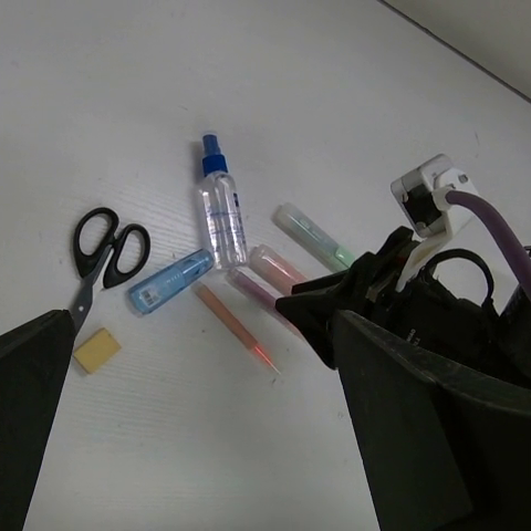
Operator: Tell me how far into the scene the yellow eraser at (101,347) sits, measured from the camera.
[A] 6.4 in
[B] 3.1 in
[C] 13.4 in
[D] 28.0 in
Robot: C
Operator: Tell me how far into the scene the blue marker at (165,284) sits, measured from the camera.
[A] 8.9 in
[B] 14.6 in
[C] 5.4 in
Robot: B
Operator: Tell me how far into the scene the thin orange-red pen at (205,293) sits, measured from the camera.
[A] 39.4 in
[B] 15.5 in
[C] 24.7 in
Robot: B
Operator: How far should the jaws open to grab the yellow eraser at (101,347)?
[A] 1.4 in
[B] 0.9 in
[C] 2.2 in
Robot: B
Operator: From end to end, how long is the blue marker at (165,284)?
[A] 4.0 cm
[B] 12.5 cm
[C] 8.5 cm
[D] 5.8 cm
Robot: C
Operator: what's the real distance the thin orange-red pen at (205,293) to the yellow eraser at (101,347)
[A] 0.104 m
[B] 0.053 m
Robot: A
